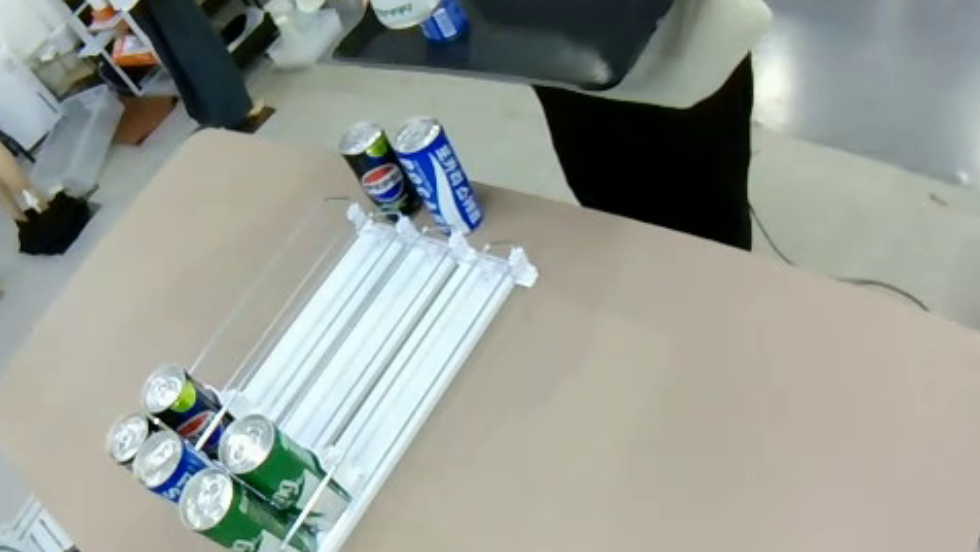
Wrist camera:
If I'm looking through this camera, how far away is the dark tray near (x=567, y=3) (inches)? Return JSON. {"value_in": 28.0}
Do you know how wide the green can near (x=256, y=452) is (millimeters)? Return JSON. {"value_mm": 50}
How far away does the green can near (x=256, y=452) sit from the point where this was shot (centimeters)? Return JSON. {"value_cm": 56.1}
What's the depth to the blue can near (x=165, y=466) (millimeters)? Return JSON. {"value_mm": 591}
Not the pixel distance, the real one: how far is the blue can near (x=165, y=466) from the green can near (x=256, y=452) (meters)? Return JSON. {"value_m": 0.092}
